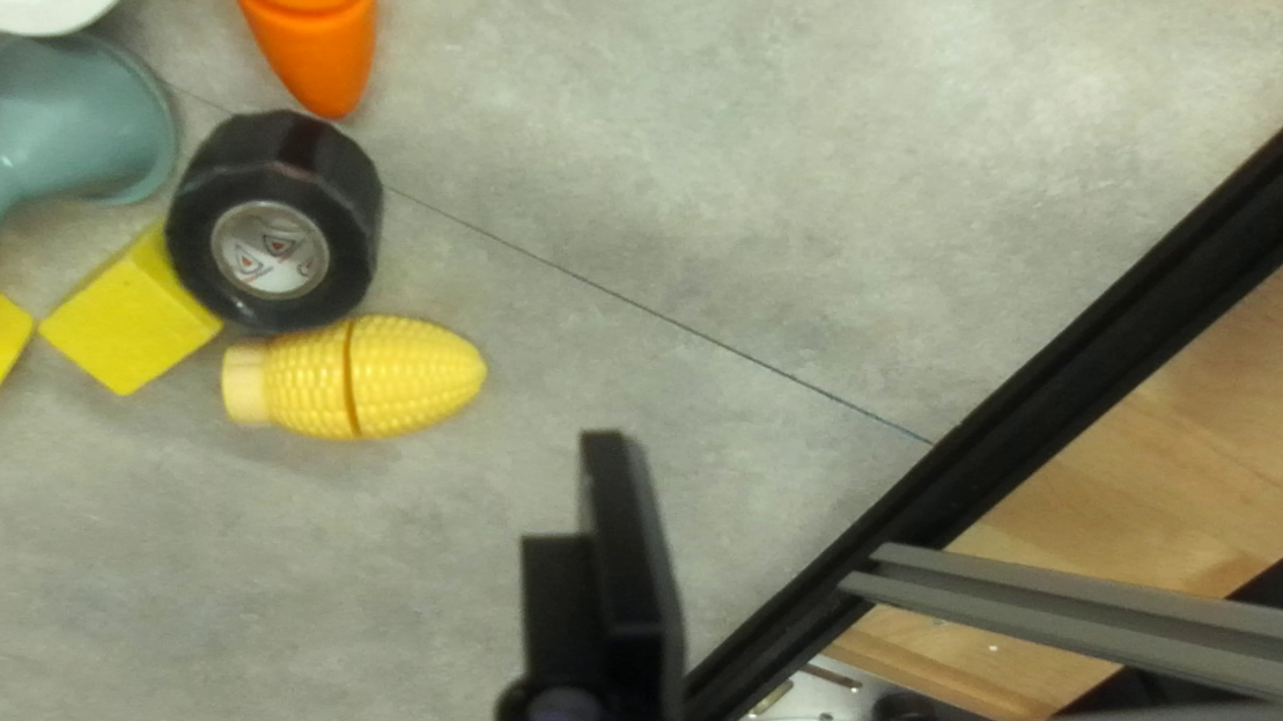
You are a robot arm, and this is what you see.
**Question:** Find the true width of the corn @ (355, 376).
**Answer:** 36 mm

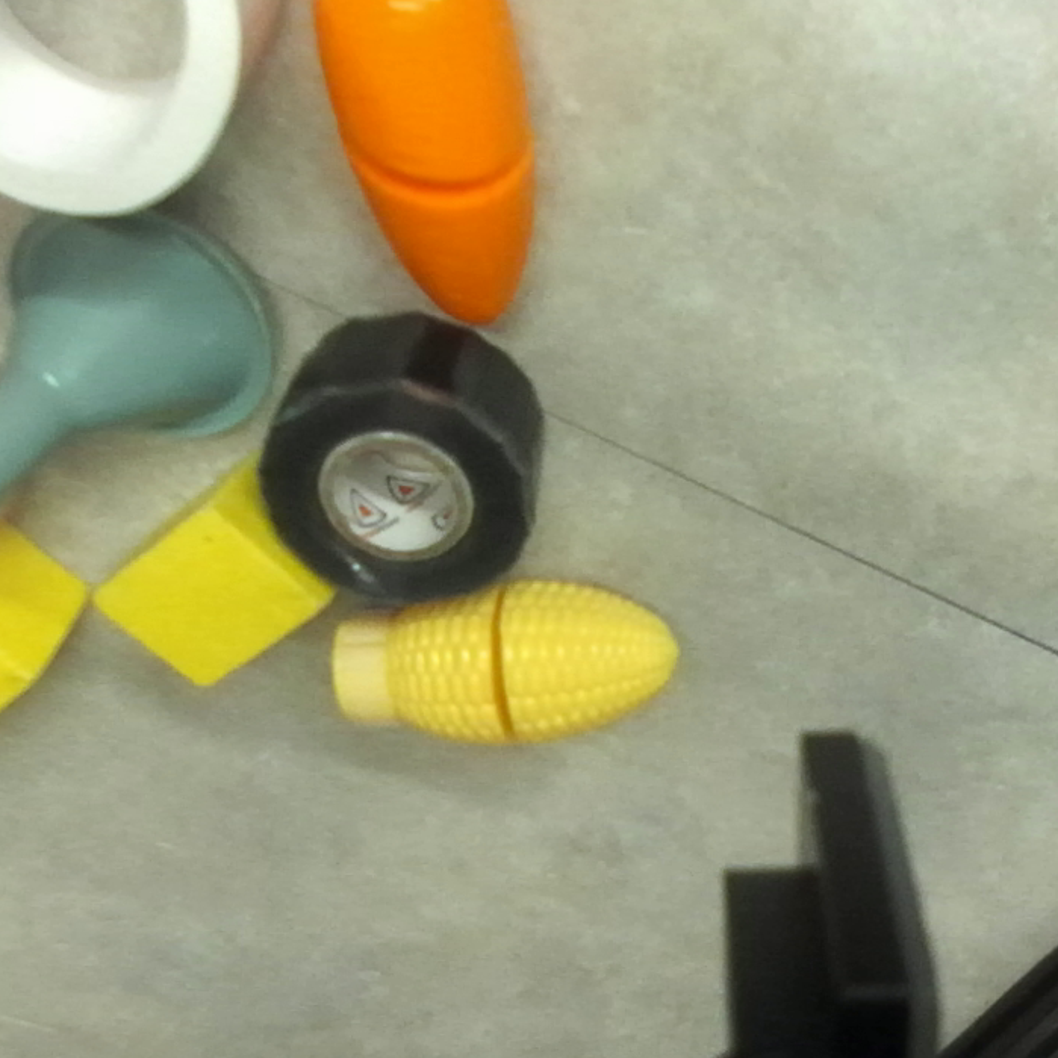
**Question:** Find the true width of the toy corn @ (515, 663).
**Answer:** 37 mm

